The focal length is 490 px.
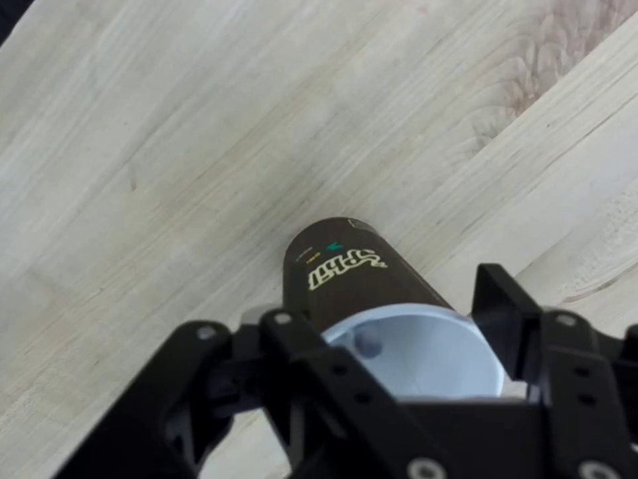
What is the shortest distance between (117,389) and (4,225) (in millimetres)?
117

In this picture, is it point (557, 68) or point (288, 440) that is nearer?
point (288, 440)

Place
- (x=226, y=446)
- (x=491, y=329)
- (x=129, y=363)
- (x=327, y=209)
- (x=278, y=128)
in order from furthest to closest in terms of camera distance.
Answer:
(x=226, y=446) → (x=129, y=363) → (x=327, y=209) → (x=278, y=128) → (x=491, y=329)

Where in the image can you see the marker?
(369, 340)

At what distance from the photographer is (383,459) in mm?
71

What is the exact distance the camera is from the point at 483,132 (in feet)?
0.85

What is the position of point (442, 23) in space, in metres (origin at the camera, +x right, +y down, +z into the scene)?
(0.058, -0.101, 0.231)

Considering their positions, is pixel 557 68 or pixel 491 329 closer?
pixel 491 329

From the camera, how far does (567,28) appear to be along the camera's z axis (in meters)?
0.24

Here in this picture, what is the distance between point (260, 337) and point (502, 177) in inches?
7.91

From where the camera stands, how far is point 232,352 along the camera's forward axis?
0.379 feet

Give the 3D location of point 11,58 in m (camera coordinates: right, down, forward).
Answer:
(-0.131, -0.077, 0.205)

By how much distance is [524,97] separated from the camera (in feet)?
0.83

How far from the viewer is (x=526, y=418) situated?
93 millimetres

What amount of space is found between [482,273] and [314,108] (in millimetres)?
120

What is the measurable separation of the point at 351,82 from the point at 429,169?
0.212 ft

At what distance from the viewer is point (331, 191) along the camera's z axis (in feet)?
0.85

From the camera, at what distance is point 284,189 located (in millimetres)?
253
